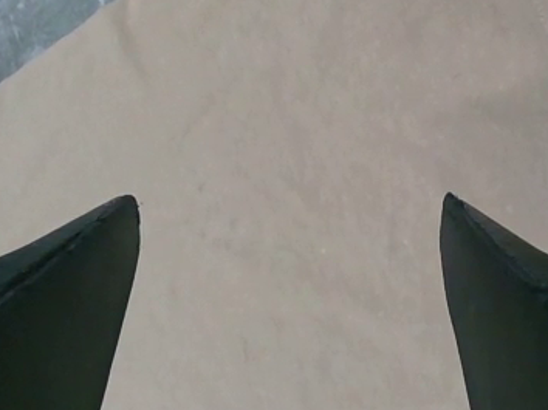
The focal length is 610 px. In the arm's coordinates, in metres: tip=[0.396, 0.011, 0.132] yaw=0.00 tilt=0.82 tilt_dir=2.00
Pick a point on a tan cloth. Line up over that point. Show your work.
Tan cloth: at (404, 31)
Going straight down, the gripper lands at: (414, 142)
Error right in the picture ≈ -0.005 m
Error up in the picture ≈ 0.046 m
Picture right, in the arm's axes = (cos(yaw), sin(yaw)) = (cos(0.00), sin(0.00)) = (1.000, 0.000)
Picture up, in the arm's axes = (-sin(yaw), cos(yaw)) = (0.000, 1.000)
Move = error right × picture right + error up × picture up = -0.005 × (1.000, 0.000) + 0.046 × (0.000, 1.000) = (-0.005, 0.046) m
Target = tip + move = (0.396, 0.011) + (-0.005, 0.046) = (0.391, 0.057) m
Length of the move = √((-0.005)² + 0.046²) = 0.046 m
Lined up before the move (within 0.02 m)? 0.046 ≥ 0.02, so no
